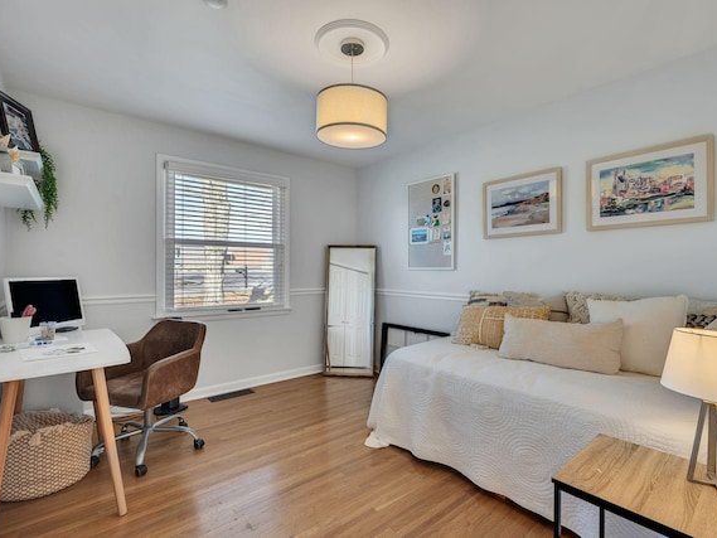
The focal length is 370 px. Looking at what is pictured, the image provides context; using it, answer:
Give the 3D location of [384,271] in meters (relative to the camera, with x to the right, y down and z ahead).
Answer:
(0.31, 0.03, 4.24)

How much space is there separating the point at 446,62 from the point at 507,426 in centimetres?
209

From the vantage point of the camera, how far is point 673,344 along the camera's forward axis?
3.82 feet

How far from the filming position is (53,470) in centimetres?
202

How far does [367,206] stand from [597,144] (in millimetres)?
2482

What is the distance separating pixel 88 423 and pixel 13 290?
3.22 feet

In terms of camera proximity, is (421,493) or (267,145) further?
(267,145)

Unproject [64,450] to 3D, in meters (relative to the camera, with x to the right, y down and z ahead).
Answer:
(-1.58, 0.98, 2.08)

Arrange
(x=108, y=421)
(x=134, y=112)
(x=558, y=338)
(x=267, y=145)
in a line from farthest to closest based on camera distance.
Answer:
(x=267, y=145), (x=134, y=112), (x=558, y=338), (x=108, y=421)

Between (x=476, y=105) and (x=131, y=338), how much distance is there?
3336 millimetres

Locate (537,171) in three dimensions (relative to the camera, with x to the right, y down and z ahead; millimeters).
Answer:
(1404, -759, 2884)

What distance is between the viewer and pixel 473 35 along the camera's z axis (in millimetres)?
1990

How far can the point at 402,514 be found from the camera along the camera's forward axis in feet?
5.97

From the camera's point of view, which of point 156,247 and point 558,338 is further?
point 156,247

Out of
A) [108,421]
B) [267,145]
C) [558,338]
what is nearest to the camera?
[108,421]

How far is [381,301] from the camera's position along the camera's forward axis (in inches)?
168

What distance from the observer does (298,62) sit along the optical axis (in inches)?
89.4

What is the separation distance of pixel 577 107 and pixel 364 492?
2.91m

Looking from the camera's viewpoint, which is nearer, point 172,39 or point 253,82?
point 172,39

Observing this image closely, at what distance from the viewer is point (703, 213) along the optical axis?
2.12 m

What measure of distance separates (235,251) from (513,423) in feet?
9.47

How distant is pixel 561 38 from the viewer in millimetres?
2014

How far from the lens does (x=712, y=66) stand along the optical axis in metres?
2.09
